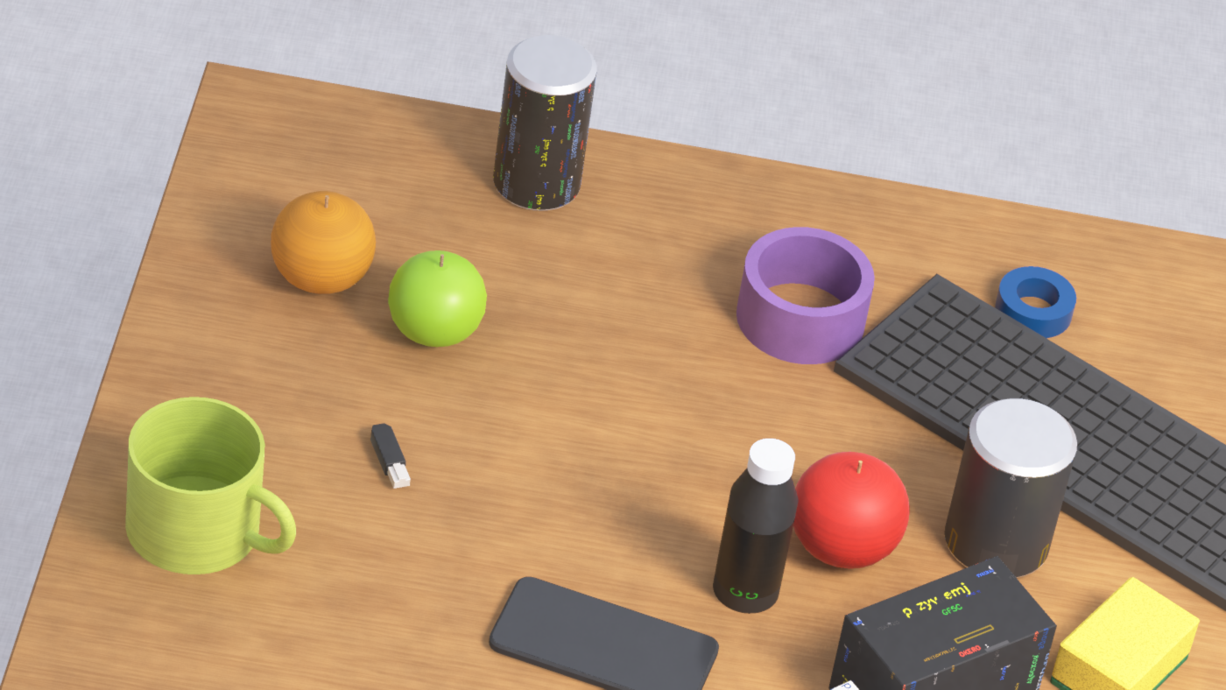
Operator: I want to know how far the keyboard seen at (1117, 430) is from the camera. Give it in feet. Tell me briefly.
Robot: 9.5 ft from the camera.
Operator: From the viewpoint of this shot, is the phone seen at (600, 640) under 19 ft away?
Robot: yes
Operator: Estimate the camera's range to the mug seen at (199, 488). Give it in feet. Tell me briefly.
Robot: 9.1 ft, roughly.
